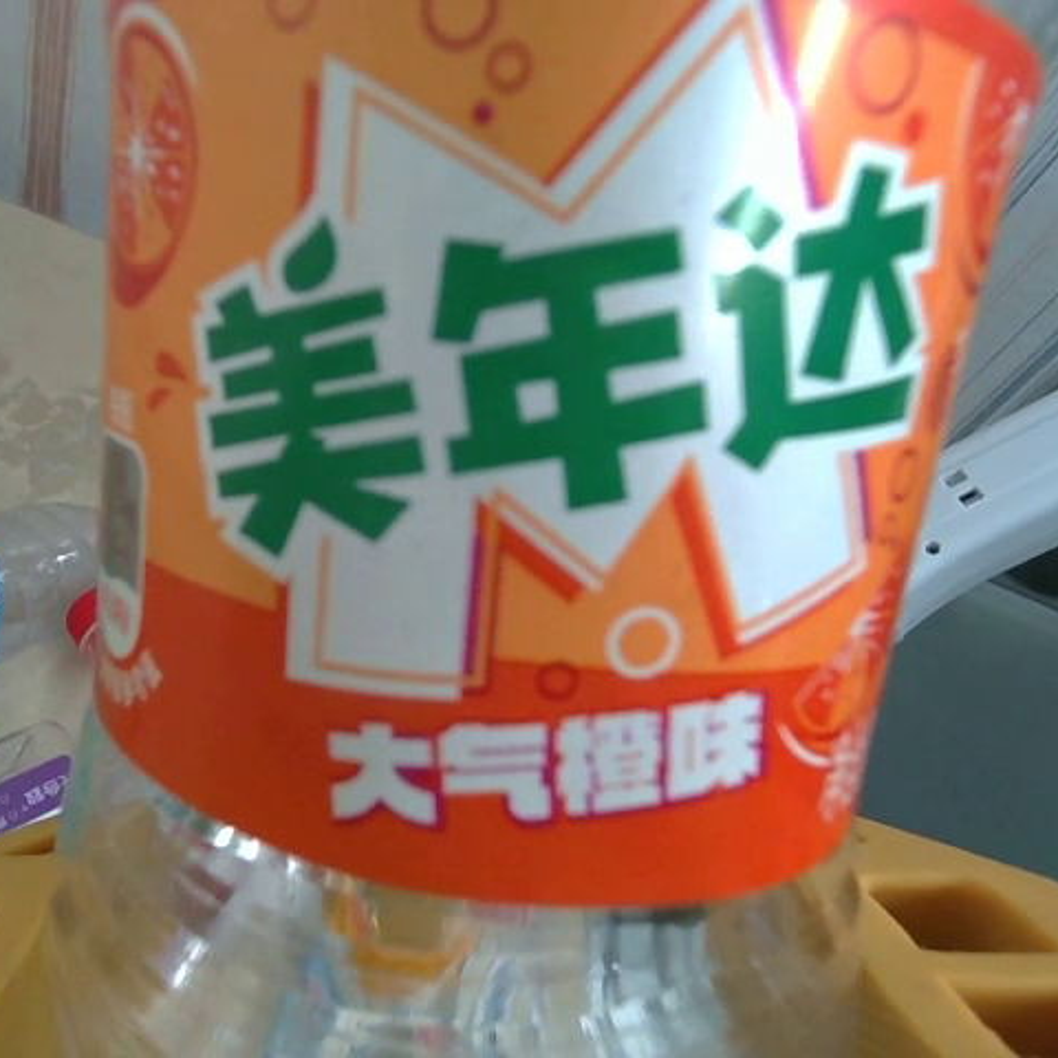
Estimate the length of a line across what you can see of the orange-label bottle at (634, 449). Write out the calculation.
Actual size ≈ 5.1 cm
Opposite edges: (106, 441), (934, 455)
Size in pixels = √((934 - 106)² + (455 - 441)²) = 828 px
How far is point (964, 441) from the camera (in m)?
0.370
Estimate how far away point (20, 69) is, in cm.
61.7
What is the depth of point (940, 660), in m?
0.643
